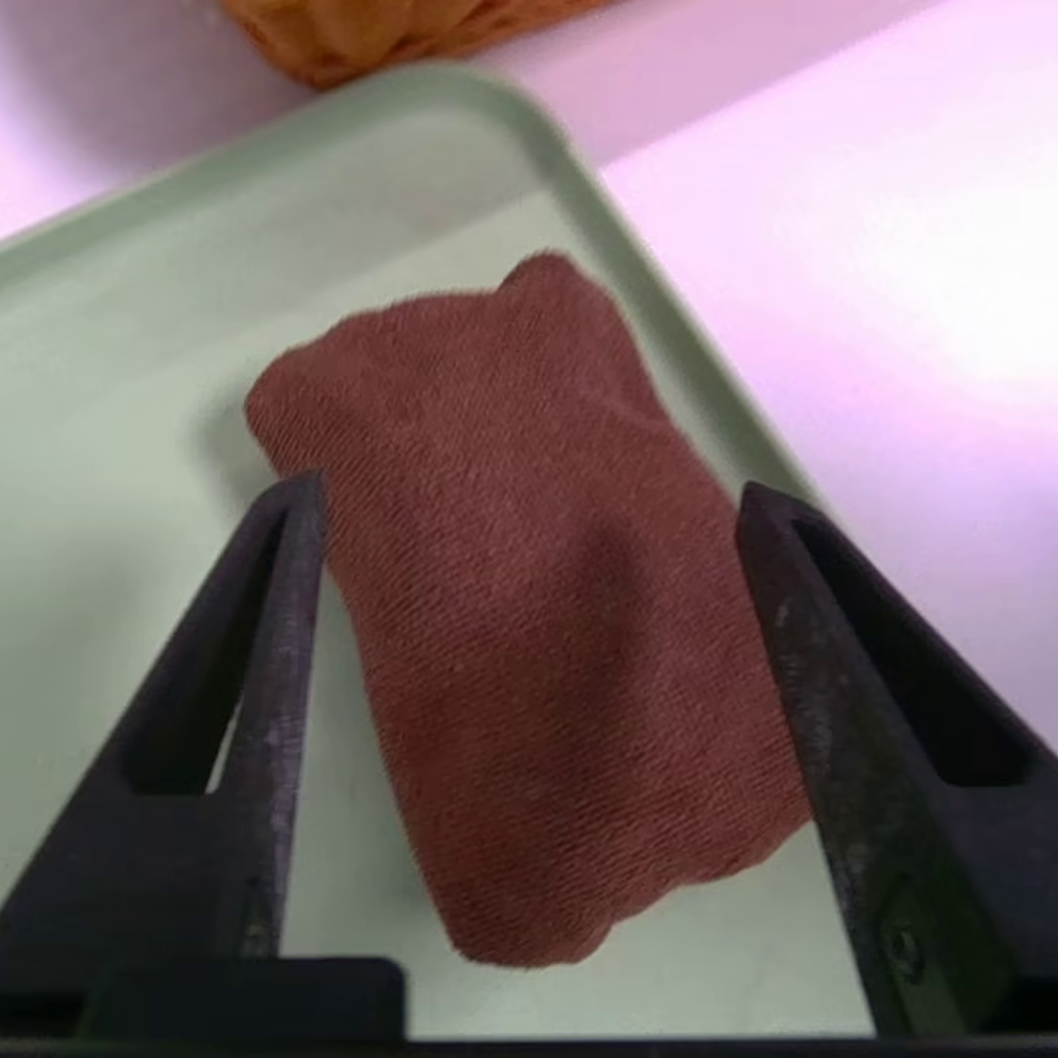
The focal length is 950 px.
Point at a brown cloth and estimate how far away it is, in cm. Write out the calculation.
Pixel: (531, 512)
Opposite edges: (427, 297), (658, 896)
Apparent size = √((658 − 427)² + (896 − 297)²) = 642 px
Actual size ≈ 11.0 cm
Distance = focal length × actual size ÷ apparent size = 950 × 11.0 ÷ 642 = 16.3 cm
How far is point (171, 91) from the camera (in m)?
0.253
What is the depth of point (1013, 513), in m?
0.231
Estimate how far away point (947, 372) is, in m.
0.241
